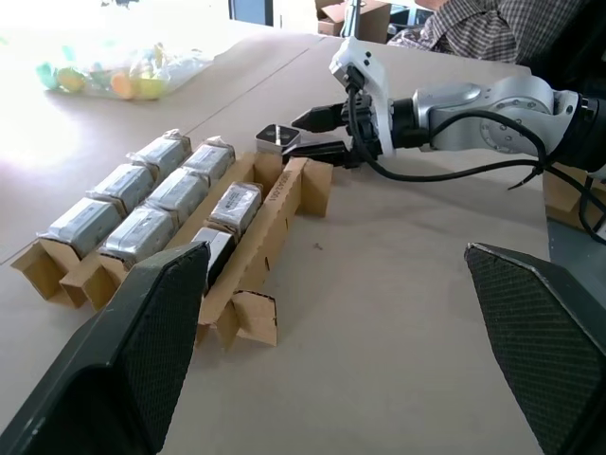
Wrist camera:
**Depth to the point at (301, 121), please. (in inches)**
15.2 inches

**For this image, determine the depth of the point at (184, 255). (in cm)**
8.6 centimetres

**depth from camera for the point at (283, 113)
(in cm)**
46.6 centimetres

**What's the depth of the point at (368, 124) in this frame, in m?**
0.333 metres

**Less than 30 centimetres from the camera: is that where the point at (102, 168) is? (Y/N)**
N

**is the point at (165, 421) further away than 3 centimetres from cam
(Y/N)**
Y

